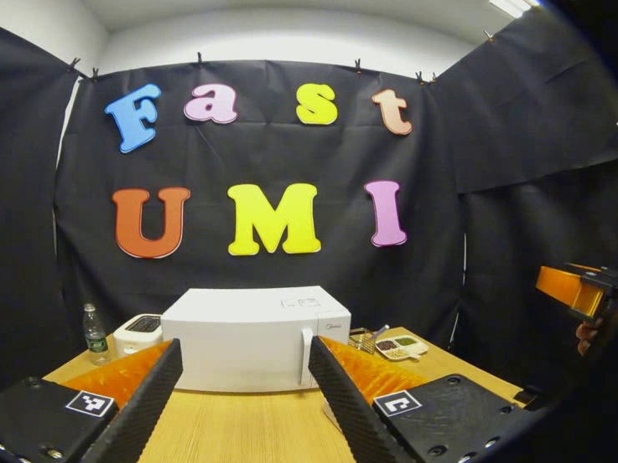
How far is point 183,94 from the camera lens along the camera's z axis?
904 millimetres

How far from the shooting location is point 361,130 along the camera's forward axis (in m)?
1.089

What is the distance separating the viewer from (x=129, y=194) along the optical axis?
0.818 m

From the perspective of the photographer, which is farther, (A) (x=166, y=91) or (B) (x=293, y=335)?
(A) (x=166, y=91)

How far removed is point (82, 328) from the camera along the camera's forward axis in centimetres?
72.2

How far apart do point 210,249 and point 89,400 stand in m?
0.903

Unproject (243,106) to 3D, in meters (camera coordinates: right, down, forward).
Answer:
(-0.248, -0.590, 0.977)

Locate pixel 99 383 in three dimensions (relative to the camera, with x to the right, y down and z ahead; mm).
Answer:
(-80, 75, 67)

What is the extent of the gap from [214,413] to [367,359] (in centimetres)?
51.0

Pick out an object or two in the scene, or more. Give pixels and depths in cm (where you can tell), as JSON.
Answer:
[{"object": "small compartment tray", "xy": [400, 347], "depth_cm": 75.2}, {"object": "wooden table", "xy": [245, 437]}, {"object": "white microwave", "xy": [253, 336], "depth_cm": 49.2}, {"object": "small white appliance", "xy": [138, 330], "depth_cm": 52.3}, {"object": "plastic bottle", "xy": [96, 331], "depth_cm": 47.9}]

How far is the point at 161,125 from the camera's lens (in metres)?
0.875

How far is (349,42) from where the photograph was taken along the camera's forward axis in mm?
1162

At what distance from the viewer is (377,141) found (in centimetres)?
108.9

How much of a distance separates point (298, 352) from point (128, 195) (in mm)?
837

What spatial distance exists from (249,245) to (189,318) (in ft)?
1.658

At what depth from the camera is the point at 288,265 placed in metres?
0.982

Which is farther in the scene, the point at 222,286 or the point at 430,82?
the point at 430,82

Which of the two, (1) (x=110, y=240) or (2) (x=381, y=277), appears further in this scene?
(2) (x=381, y=277)
